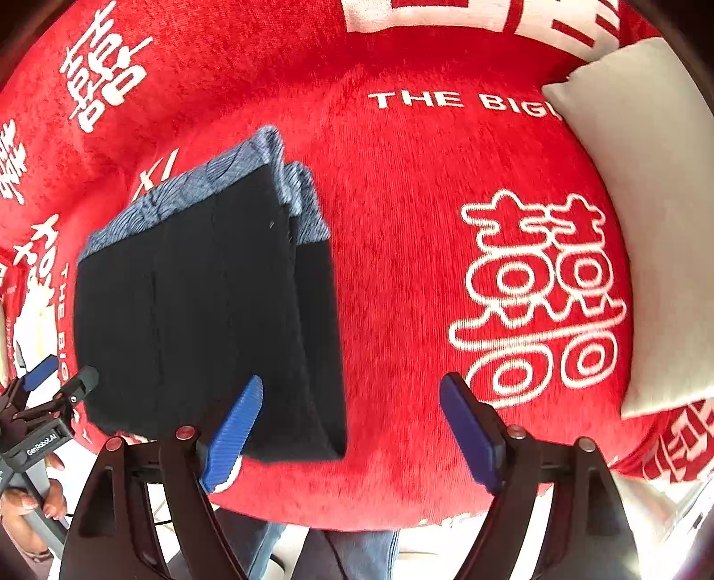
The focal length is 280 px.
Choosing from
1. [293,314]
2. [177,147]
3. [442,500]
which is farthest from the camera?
[177,147]

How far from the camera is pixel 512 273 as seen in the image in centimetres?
18.0

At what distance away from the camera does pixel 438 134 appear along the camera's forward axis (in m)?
0.202

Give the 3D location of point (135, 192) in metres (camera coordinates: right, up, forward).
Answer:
(-0.315, 0.162, 0.283)

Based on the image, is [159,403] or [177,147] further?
[177,147]

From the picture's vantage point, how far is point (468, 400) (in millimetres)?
84

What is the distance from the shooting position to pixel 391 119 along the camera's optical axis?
0.210 m

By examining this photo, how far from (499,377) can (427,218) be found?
13.1 centimetres

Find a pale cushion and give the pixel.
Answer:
[643,214]

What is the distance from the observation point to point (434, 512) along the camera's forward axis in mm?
187

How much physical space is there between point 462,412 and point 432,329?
10.5cm

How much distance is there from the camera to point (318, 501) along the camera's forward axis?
200 millimetres

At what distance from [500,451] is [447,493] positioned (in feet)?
0.558

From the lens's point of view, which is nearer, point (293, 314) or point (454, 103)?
point (293, 314)

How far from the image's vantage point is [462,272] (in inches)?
7.38

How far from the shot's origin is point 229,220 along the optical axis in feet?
0.458

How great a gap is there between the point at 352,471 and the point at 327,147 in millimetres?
276

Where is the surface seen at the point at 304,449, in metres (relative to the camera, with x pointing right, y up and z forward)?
(-0.023, -0.073, 0.123)
